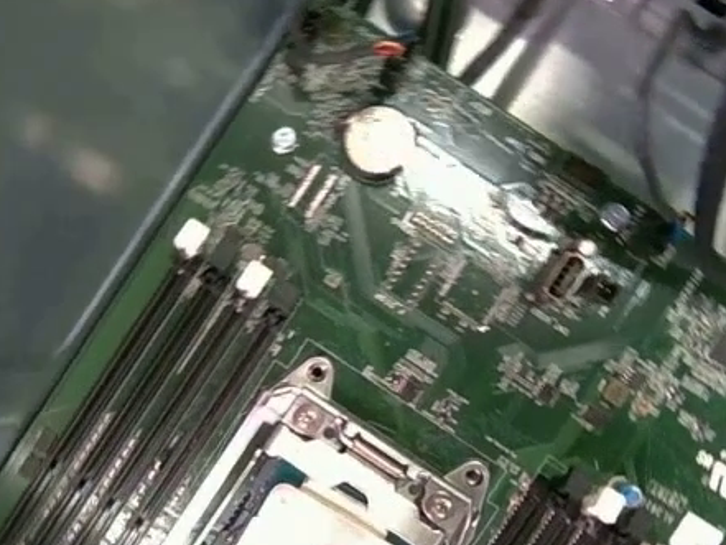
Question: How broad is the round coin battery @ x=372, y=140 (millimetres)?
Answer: 22 mm

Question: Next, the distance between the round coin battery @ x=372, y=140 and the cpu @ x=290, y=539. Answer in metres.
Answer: 0.118 m

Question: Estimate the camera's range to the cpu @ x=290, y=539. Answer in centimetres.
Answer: 18.9 cm

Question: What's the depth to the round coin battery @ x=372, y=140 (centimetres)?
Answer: 19.1 cm

